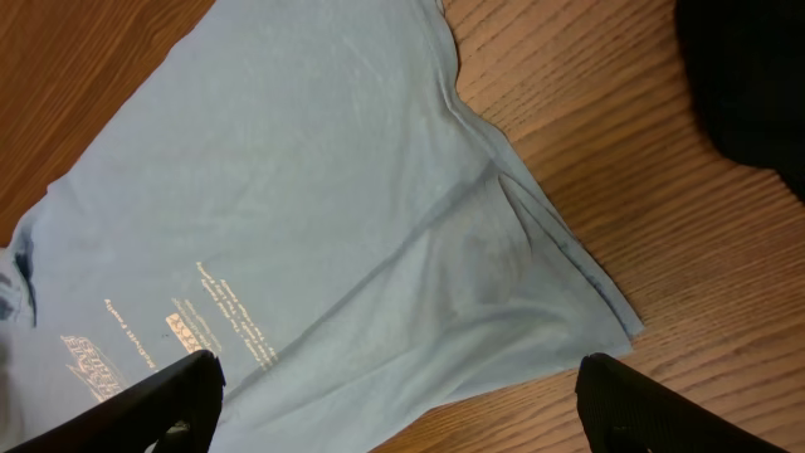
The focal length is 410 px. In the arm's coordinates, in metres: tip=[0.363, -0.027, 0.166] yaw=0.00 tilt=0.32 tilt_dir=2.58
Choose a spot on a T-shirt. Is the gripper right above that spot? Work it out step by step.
T-shirt: pixel (297, 222)
Spot straight below the gripper: (475, 213)
Offset right in the picture ≈ -0.126 m
Offset up in the picture ≈ -0.016 m
Picture right, in the arm's axes = (cos(yaw), sin(yaw)) = (cos(0.00), sin(0.00)) = (1.000, 0.000)
Picture up, in the arm's axes = (-sin(yaw), cos(yaw)) = (0.000, 1.000)
Move = offset right × picture right + offset up × picture up = -0.126 × (1.000, 0.000) + (-0.016) × (0.000, 1.000) = (-0.126, -0.016) m
Target = tip + move = (0.363, -0.027) + (-0.126, -0.016) = (0.237, -0.043) m
Distance to move = √((-0.126)² + (-0.016)²) = 0.127 m
Lined up (within 0.02 m)? 0.127 ≥ 0.02, so no
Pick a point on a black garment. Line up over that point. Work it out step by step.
Black garment: pixel (742, 35)
Spot straight below the gripper: (475, 213)
Offset right in the picture ≈ 0.110 m
Offset up in the picture ≈ 0.092 m
Picture right, in the arm's axes = (cos(yaw), sin(yaw)) = (cos(0.00), sin(0.00)) = (1.000, 0.000)
Picture up, in the arm's axes = (-sin(yaw), cos(yaw)) = (0.000, 1.000)
Move = offset right × picture right + offset up × picture up = 0.110 × (1.000, 0.000) + 0.092 × (0.000, 1.000) = (0.110, 0.092) m
Target = tip + move = (0.363, -0.027) + (0.110, 0.092) = (0.473, 0.065) m
Distance to move = √(0.110² + 0.092²) = 0.143 m
Lined up before the move (within 0.02 m)? 0.143 ≥ 0.02, so no
